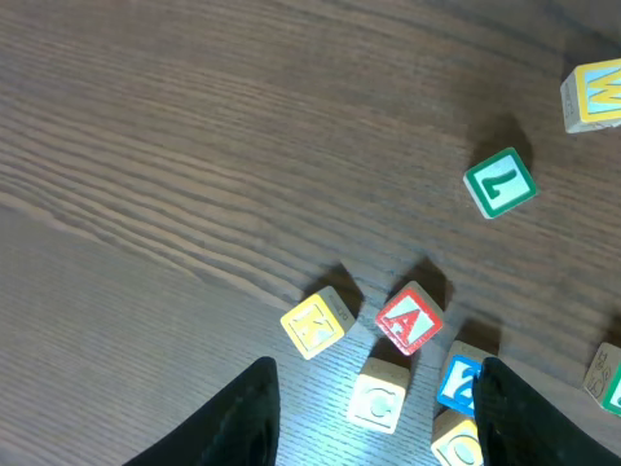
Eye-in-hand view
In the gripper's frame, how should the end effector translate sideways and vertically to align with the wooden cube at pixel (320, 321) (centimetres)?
Left: 3.1 cm; down: 8.4 cm

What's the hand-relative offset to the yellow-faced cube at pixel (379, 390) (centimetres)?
Right: 0.4 cm; down: 11.7 cm; forward: 10.8 cm

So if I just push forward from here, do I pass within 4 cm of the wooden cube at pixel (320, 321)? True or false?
False

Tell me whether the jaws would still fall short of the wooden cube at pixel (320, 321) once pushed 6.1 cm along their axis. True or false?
True

